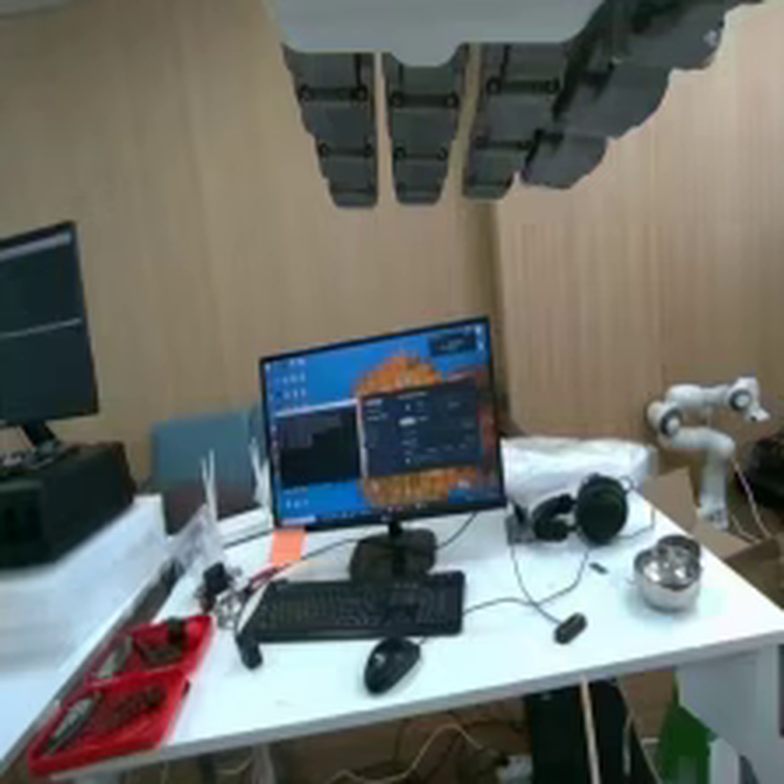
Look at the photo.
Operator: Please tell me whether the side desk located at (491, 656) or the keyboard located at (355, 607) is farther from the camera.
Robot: the keyboard
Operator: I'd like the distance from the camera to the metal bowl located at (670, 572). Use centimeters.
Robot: Its depth is about 82.7 cm.
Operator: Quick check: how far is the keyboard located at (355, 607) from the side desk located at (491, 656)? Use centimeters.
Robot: About 29.0 cm apart.
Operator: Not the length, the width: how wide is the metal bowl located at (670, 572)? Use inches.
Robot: Around 4.1 in across.
